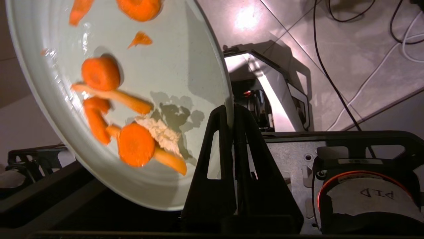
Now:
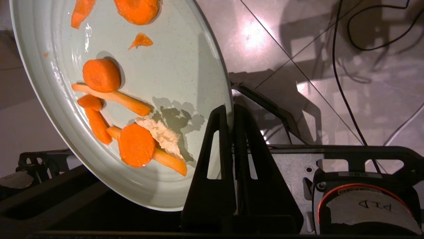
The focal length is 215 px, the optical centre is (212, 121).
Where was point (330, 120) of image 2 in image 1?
[318, 78]
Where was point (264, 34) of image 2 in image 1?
[266, 11]
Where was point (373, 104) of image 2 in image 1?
[348, 62]
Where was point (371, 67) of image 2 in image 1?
[346, 34]
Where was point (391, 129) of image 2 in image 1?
[361, 81]
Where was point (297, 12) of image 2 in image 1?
out of view
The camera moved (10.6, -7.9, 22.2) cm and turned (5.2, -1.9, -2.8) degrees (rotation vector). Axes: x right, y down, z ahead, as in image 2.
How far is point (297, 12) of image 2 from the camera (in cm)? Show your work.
In image 1: out of view, so can't triangulate
Depth ~ 61.0 cm
